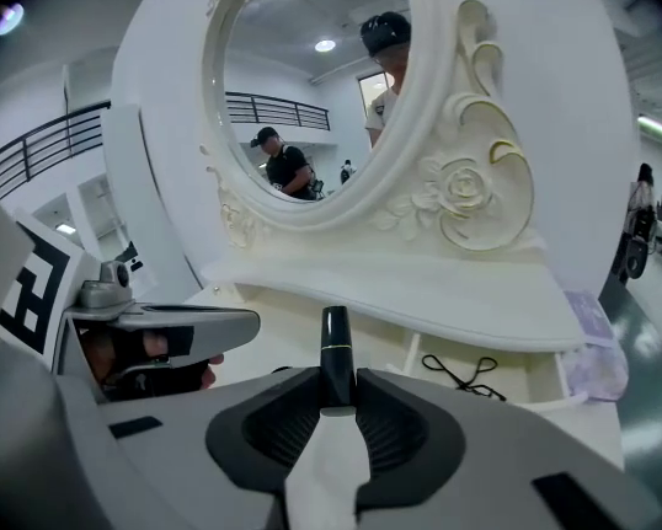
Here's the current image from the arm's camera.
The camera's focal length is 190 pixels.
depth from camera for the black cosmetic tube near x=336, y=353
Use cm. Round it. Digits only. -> 11
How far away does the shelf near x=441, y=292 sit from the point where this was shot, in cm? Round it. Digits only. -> 18
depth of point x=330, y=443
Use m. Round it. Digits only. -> 0.14
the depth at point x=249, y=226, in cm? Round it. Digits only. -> 45
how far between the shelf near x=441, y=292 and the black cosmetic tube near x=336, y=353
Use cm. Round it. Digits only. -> 13
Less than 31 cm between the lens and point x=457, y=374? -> yes
